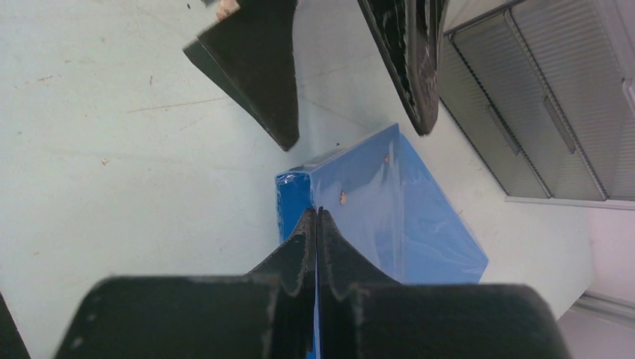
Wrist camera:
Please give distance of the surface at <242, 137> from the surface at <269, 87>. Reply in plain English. The Euclidean distance from the surface at <242, 137> to the surface at <269, 87> measures 7.8 cm.
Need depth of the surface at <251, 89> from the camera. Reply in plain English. The surface at <251, 89> has a depth from the camera of 17.8 cm.
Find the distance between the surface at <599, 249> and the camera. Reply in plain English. The estimated depth of the surface at <599, 249> from the camera is 54.5 cm.
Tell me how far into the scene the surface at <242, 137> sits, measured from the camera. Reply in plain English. The z-distance from the camera to the surface at <242, 137> is 25.4 cm.
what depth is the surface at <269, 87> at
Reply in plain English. From the lens, the surface at <269, 87> is about 18.7 cm away.
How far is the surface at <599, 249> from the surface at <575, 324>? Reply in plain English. The direct distance between the surface at <599, 249> and the surface at <575, 324> works out to 13.3 cm.
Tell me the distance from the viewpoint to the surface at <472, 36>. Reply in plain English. In this image, the depth of the surface at <472, 36> is roughly 27.0 cm.
